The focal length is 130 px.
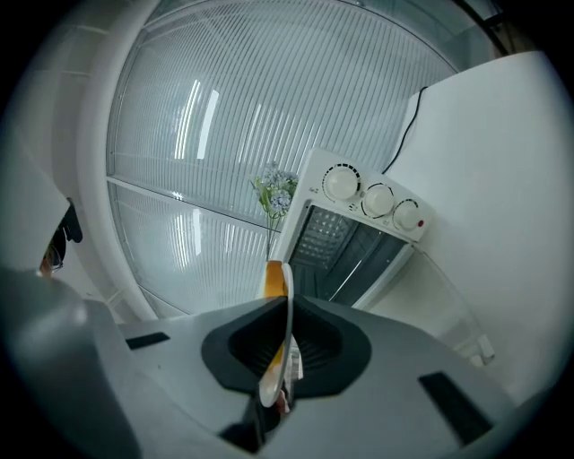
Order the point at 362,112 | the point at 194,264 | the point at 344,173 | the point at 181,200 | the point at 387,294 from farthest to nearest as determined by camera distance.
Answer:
the point at 194,264, the point at 181,200, the point at 362,112, the point at 387,294, the point at 344,173

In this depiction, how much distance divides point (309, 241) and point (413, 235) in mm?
365

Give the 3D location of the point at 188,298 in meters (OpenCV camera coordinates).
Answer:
(-0.794, 0.548, 0.858)

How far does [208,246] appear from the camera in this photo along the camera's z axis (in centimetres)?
61.6

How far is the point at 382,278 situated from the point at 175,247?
94.7 cm

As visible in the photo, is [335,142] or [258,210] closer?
[335,142]

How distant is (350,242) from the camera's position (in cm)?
44.6

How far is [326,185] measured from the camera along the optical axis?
0.577 ft

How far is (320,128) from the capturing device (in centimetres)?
38.3

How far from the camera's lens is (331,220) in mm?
478

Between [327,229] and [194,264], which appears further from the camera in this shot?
[194,264]

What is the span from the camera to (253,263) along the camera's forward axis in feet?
2.075

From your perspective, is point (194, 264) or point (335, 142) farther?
point (194, 264)

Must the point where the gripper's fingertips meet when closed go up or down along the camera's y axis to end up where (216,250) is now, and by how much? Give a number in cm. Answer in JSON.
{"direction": "down", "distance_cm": 5.0}

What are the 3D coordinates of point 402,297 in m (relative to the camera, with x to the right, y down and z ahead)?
(0.233, 0.139, 0.213)

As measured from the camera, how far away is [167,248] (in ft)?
2.149

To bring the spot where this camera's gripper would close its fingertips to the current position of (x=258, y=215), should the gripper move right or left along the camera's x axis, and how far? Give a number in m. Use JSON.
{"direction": "left", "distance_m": 0.114}

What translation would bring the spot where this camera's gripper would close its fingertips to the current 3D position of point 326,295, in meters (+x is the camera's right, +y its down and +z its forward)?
(0.138, 0.180, 0.337)

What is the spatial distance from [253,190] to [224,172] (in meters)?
0.135

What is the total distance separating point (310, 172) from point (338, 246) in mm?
402

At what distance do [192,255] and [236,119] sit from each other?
0.696m

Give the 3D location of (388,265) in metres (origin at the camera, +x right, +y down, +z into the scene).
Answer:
(0.219, 0.079, 0.253)

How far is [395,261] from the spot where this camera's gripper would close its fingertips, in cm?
26.4

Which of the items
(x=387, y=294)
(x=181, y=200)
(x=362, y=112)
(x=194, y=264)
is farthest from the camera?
(x=194, y=264)

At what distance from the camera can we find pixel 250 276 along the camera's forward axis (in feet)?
2.211

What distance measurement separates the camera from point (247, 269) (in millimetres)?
653

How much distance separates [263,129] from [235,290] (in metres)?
0.821
